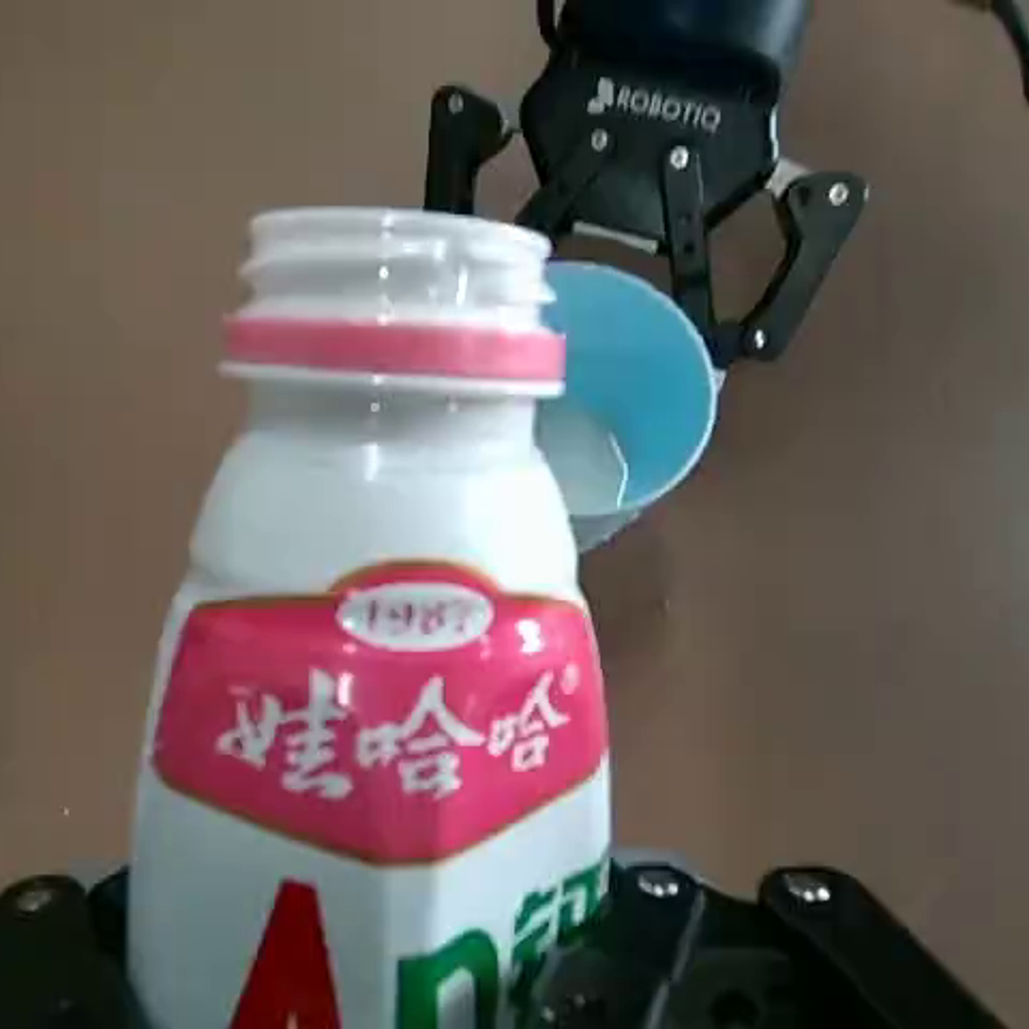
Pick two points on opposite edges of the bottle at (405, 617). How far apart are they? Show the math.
Actual size ≈ 4.4 cm
Endpoints: (166, 617), (588, 617)
Size in the image = 588 - 166 = 422 px
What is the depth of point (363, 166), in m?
0.349
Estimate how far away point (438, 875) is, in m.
0.075
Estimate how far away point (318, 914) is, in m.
0.075
